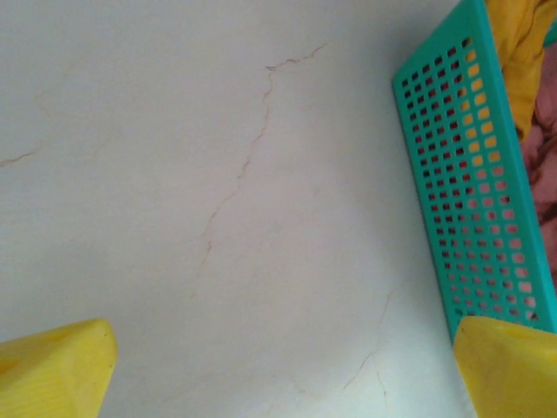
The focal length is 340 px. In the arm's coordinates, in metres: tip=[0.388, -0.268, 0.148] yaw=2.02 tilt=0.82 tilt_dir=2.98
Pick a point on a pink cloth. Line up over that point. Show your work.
Pink cloth: pixel (538, 145)
Spot straight below the gripper: (171, 305)
Offset right in the image ≈ 0.343 m
Offset up in the image ≈ 0.143 m
Image right, in the arm's axes = (cos(yaw), sin(yaw)) = (cos(2.02), sin(2.02)) = (-0.434, 0.901)
Image up, in the arm's axes = (-sin(yaw), cos(yaw)) = (-0.901, -0.434)
Move = offset right · image right + offset up · image up = 0.343 · (-0.434, 0.901) + 0.143 · (-0.901, -0.434) = (-0.278, 0.247) m
Goal = tip + move = (0.388, -0.268) + (-0.278, 0.247) = (0.110, -0.021) m
Length of the move = √((-0.278)² + 0.247²) = 0.372 m
Lined up already (within 0.02 m)? 0.372 ≥ 0.02, so no
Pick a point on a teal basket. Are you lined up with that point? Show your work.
Teal basket: pixel (490, 259)
Spot straight below the gripper: (171, 305)
Offset right in the image ≈ 0.217 m
Offset up in the image ≈ 0.026 m
Image right, in the arm's axes = (cos(yaw), sin(yaw)) = (cos(2.02), sin(2.02)) = (-0.434, 0.901)
Image up, in the arm's axes = (-sin(yaw), cos(yaw)) = (-0.901, -0.434)
Move = offset right · image right + offset up · image up = 0.217 · (-0.434, 0.901) + 0.026 · (-0.901, -0.434) = (-0.118, 0.184) m
Goal = tip + move = (0.388, -0.268) + (-0.118, 0.184) = (0.270, -0.084) m
Length of the move = √((-0.118)² + 0.184²) = 0.219 m
Lined up (within 0.02 m)? 0.219 ≥ 0.02, so no
